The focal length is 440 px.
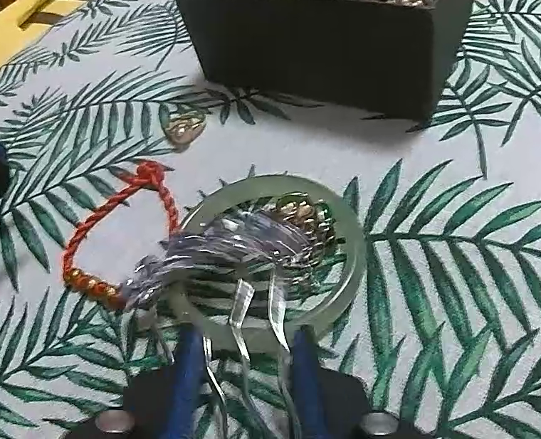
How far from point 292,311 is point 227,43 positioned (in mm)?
138

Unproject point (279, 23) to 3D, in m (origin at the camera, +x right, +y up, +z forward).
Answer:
(0.005, 0.087, 0.181)

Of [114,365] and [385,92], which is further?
[385,92]

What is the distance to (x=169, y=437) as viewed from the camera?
2.97 inches

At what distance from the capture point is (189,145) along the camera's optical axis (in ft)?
0.679

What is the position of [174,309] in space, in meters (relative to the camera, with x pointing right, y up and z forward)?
(-0.033, -0.031, 0.146)

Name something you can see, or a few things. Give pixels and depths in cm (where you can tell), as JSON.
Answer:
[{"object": "black box", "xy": [333, 50], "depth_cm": 17.9}, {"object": "red braided cord bracelet", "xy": [134, 212]}, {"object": "pale green jade bangle", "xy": [352, 250]}, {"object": "crystal-decorated hair comb", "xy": [220, 250], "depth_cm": 14.6}]

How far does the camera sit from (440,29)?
15.6cm

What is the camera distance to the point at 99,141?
227 mm

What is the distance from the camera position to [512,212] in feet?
0.486

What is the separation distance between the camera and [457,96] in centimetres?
19.4

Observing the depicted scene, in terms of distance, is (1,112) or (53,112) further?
(1,112)

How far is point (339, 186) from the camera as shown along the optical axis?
0.567 feet

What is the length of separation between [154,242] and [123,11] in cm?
29.2

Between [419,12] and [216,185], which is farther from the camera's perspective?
[216,185]

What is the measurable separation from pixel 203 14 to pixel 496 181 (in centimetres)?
15.4

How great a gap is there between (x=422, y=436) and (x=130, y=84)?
0.256 meters

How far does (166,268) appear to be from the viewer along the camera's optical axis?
0.480ft
